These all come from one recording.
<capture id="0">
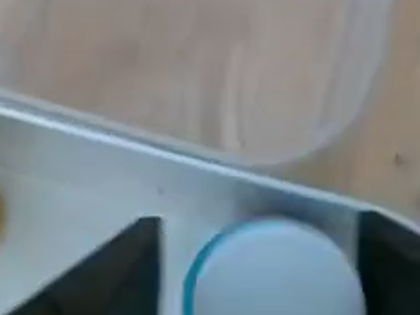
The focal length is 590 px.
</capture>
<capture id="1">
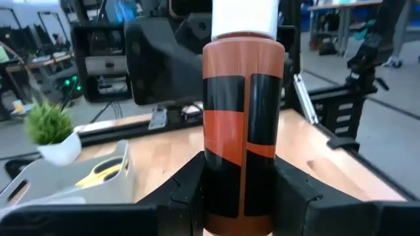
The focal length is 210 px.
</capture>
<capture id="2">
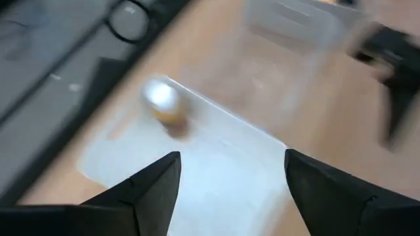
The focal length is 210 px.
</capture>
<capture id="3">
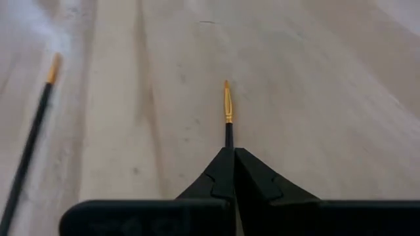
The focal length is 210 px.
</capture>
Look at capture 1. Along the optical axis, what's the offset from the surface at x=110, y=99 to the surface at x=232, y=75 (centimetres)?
-8.9cm.
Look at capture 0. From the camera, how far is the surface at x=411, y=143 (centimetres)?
19.5cm.
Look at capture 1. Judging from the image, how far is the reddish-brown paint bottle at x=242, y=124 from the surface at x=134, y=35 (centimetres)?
10.0cm.
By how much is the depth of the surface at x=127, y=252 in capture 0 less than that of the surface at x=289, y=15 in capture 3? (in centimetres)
7.4cm.
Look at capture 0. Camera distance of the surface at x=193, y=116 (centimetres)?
20.6cm.
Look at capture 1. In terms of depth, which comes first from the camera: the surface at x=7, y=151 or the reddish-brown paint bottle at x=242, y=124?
The reddish-brown paint bottle at x=242, y=124.
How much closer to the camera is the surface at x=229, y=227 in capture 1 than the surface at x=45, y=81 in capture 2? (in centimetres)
123.9cm.
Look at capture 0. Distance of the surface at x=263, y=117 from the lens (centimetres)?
20.3cm.
